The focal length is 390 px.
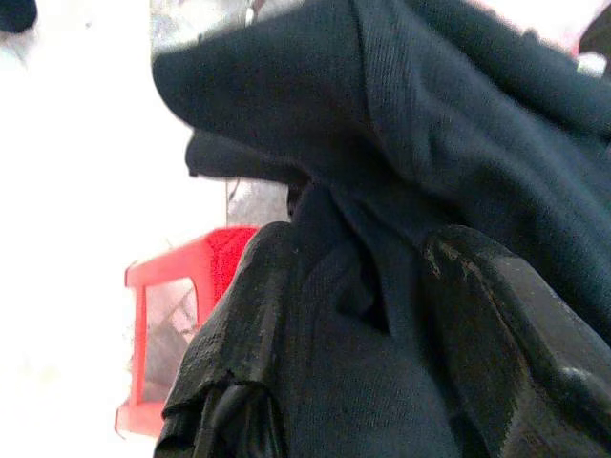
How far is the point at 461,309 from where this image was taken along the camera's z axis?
8.1 cm

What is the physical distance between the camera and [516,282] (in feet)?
0.221

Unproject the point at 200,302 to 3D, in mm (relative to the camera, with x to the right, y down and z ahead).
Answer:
(-123, 90, 460)

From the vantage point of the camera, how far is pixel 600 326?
8.0 centimetres

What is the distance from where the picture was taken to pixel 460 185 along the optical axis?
0.092m

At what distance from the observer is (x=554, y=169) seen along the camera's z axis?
0.293 feet

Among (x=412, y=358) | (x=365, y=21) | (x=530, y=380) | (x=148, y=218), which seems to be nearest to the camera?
(x=530, y=380)

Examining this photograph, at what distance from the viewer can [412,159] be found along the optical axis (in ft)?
0.291

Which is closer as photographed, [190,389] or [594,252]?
[190,389]

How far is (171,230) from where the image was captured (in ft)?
2.825

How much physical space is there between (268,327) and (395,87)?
0.054 m

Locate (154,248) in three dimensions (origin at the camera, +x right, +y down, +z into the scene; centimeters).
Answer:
(-32.3, 4.5, 83.1)

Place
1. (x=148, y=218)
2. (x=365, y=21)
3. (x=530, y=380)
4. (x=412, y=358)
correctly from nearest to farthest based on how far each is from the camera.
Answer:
(x=530, y=380)
(x=365, y=21)
(x=412, y=358)
(x=148, y=218)

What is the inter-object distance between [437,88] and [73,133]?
0.895m

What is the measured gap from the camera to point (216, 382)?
5.7 cm

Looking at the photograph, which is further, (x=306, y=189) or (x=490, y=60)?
(x=306, y=189)

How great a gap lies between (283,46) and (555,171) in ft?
0.223

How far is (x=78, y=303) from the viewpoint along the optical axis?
2.416 ft

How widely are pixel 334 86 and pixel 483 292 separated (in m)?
0.050

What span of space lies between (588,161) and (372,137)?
0.203 feet

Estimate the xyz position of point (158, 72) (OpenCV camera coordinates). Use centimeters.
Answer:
(-3.4, -3.6, 9.0)

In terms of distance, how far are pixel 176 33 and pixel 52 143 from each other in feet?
1.431
